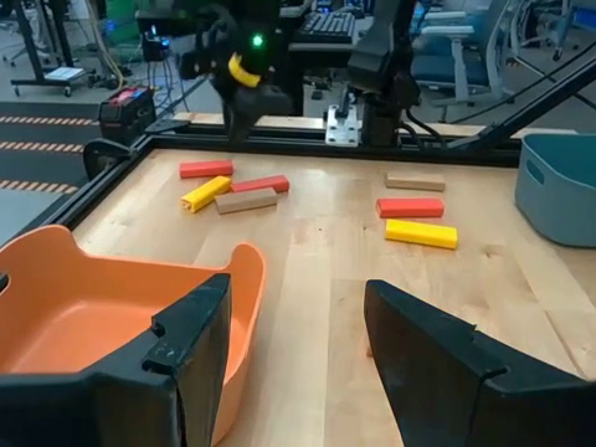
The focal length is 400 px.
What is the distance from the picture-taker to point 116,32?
384.1 centimetres

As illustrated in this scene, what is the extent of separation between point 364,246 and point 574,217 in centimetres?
21.0

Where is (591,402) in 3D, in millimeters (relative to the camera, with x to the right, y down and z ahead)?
(31, 19, 44)

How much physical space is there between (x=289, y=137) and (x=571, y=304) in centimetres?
44.9

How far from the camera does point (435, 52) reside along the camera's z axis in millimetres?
2368

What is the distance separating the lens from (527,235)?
0.466 metres

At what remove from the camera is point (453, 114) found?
248.0cm

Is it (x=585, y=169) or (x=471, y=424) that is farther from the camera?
(x=585, y=169)

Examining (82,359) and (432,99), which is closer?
(82,359)

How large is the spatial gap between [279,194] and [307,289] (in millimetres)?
184

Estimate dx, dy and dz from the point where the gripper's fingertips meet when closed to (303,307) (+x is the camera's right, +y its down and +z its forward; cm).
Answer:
(0.2, 5.5, 25.3)

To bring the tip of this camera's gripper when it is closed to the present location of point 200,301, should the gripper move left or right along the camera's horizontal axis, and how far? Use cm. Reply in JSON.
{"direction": "left", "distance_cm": 2.4}

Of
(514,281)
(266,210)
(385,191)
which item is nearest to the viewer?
(514,281)

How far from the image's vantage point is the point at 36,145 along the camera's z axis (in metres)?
2.678

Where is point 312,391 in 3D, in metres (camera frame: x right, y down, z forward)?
(0.010, 0.122, 0.292)

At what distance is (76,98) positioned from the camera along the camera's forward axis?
11.652ft

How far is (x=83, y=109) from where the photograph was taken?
329.9 centimetres

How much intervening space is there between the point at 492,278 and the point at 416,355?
364mm

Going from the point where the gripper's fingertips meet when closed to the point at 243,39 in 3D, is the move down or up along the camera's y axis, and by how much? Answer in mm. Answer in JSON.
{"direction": "up", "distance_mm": 211}

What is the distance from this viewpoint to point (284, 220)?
18.92 inches

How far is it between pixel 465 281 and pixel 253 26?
33.1 cm

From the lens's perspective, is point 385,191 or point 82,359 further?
point 385,191

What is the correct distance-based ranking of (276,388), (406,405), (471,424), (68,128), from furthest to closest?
(68,128) → (276,388) → (406,405) → (471,424)

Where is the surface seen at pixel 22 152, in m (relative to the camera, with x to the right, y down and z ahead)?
(-1.868, -0.485, 2.597)

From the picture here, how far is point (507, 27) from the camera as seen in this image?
2.178 metres

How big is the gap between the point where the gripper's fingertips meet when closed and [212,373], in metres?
0.036

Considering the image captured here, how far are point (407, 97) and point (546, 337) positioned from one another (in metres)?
0.368
